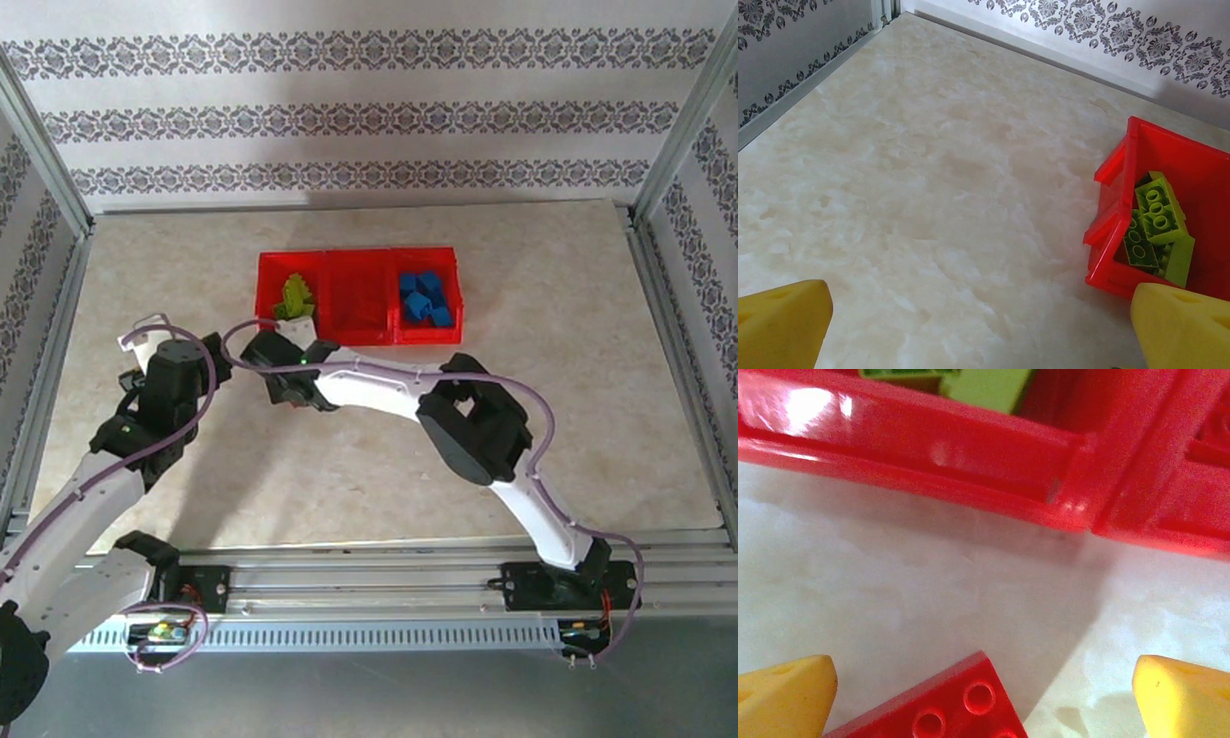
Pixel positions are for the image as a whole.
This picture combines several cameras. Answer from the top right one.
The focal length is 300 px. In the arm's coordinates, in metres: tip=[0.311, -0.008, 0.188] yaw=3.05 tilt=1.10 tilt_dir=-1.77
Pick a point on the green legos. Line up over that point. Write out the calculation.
Green legos: pixel (1153, 223)
Where the gripper would land: (932, 363)
Error right in the image ~ 0.205 m
Error up in the image ~ 0.123 m
Image right, in the arm's axes = (cos(yaw), sin(yaw)) = (cos(3.05), sin(3.05)) = (-0.996, 0.091)
Image up, in the arm's axes = (-sin(yaw), cos(yaw)) = (-0.091, -0.996)
Move = error right * image right + error up * image up = 0.205 * (-0.996, 0.091) + 0.123 * (-0.091, -0.996) = (-0.215, -0.104) m
Target = tip + move = (0.311, -0.008) + (-0.215, -0.104) = (0.096, -0.112) m
Length of the move = sqrt((-0.215)**2 + (-0.104)**2) = 0.239 m
Already lined up (within 0.02 m)? 0.239 >= 0.02, so no
